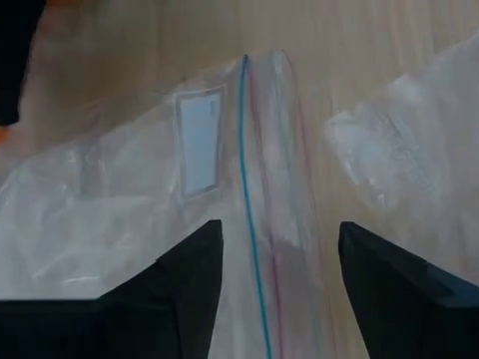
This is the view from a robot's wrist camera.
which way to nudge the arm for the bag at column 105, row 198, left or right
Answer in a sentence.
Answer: In the photo, the bag at column 105, row 198 is found to the left of the gripper.
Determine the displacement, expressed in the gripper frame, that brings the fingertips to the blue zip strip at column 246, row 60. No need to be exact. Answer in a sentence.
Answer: Go 11 mm to the left, 55 mm up and 72 mm forward.
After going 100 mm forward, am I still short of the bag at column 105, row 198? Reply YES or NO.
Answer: NO
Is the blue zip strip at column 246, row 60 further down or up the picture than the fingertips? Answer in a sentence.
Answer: The blue zip strip at column 246, row 60 is further up in the picture.
